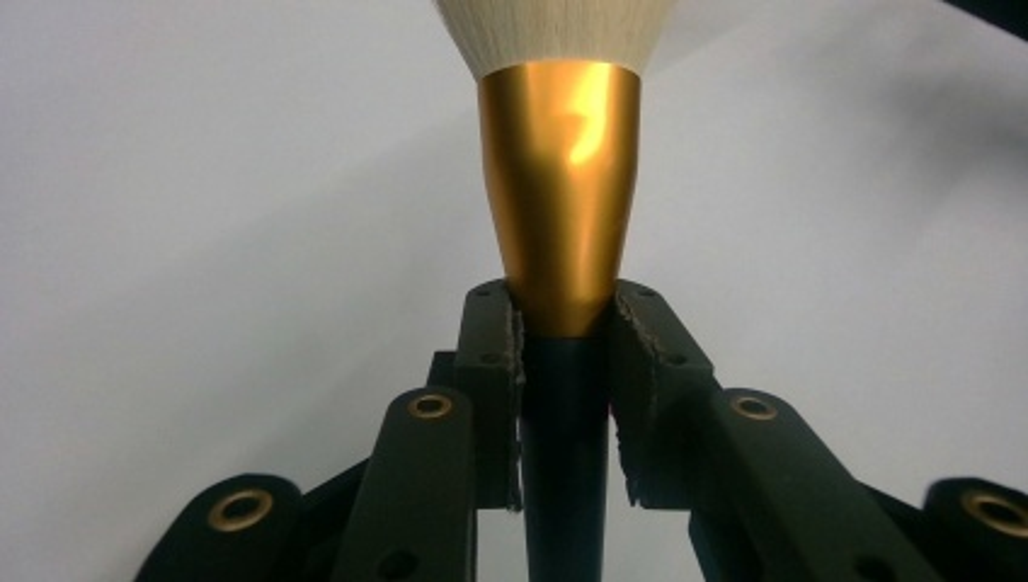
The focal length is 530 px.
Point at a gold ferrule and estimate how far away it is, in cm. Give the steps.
Pixel: (558, 105)
Opposite edges: (558, 61), (558, 335)
Apparent size = 335 − 61 = 274 px
Physical size ≈ 4.1 cm
Depth = focal length × physical size ÷ apparent size = 530 × 4.1 ÷ 274 = 7.9 cm
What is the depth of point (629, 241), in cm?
24.7
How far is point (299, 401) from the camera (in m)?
0.184
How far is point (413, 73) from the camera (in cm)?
28.5
